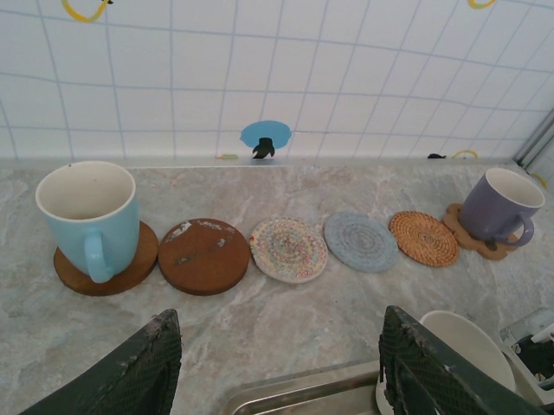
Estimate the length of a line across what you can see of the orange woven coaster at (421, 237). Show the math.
Actual span ≈ 10.5 cm
Endpoints: (391, 220), (456, 257)
Apparent span = sqrt((456 - 391)^2 + (257 - 220)^2) = 75 px
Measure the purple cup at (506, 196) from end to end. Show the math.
Actual span ≈ 11.4 cm
Endpoints: (490, 240), (515, 173)
Apparent span = sqrt((515 - 490)^2 + (240 - 173)^2) = 72 px
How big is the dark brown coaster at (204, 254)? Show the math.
Actual span ≈ 10.5 cm
Endpoints: (159, 257), (248, 257)
Apparent span = 248 - 159 = 89 px
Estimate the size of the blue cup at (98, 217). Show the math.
Actual span ≈ 11.9 cm
Endpoints: (71, 164), (124, 269)
Apparent span = sqrt((124 - 71)^2 + (269 - 164)^2) = 118 px
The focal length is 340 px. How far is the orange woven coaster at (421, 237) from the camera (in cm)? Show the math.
Depth = focal length * actual span / apparent span = 340 * 10.5 / 75 = 47.6 cm
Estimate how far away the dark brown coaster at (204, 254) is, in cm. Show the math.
Depth = focal length * actual span / apparent span = 340 * 10.5 / 89 = 40.1 cm
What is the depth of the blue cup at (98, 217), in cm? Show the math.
Depth = focal length * actual span / apparent span = 340 * 11.9 / 118 = 34.3 cm
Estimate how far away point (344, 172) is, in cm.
60.3
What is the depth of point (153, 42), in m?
0.443
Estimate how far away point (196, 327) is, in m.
0.355
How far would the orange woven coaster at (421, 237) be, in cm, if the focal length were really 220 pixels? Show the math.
Depth = focal length * actual span / apparent span = 220 * 10.5 / 75 = 30.8 cm
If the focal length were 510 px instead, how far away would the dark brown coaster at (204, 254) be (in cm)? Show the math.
Depth = focal length * actual span / apparent span = 510 * 10.5 / 89 = 60.2 cm
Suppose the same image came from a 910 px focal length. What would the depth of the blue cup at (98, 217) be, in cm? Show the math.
Depth = focal length * actual span / apparent span = 910 * 11.9 / 118 = 91.8 cm
